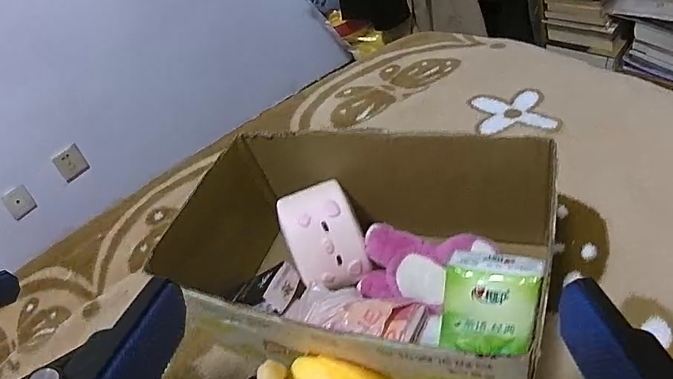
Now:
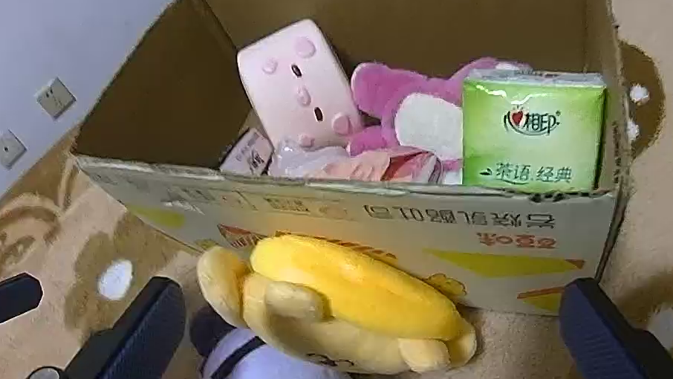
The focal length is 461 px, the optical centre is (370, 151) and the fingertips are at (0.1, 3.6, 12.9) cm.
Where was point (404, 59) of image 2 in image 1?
[406, 221]
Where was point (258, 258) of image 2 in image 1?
[299, 369]
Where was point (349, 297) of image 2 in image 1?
out of view
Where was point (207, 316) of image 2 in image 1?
out of view
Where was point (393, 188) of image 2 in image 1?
[396, 343]
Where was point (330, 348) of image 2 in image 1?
out of view
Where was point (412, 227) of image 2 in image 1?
[405, 362]
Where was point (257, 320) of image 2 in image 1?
out of view
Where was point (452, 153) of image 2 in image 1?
[436, 301]
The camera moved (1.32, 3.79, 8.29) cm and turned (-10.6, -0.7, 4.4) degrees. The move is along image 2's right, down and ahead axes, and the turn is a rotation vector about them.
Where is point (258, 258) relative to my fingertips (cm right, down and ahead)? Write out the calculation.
In image 1: (299, 369)
Lens distortion: significant, but it mostly cancels in the depth
Without the rotation = (299, 369) rotated by (10.6, 0.7, -4.4) degrees = (322, 276)
Shift in x = 322 - 258 = 64 px
Pixels from centre = 322 - 370 = -48 px
Depth = (focal length * move right - pixels from centre * move ahead) / shift = (461 * 1.32 - (-48) * 8.29) / 64 = (608.52 - (-397.92)) / 64 = 1006.44 / 64 = 15.7 cm
Right of the camera ~ -4.0 cm
Down from the camera ~ 3.8 cm
Offset = (right, down, depth) - fingertips = (-4.0, 3.8, 15.7) - (0.1, 3.6, 12.9) = (-4.1, 0.2, 2.8) cm
Would the fingertips close on that exact spot? no
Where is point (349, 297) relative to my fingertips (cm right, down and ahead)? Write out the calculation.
In image 1: out of view, so can't triangulate
Depth by eye ~ 14.6 cm
Right of the camera ~ -0.7 cm
Down from the camera ~ 4.8 cm
Offset = (right, down, depth) - fingertips = (-0.7, 4.8, 14.6) - (0.1, 3.6, 12.9) = (-0.8, 1.2, 1.7) cm
Would the fingertips close on that exact spot? maybe
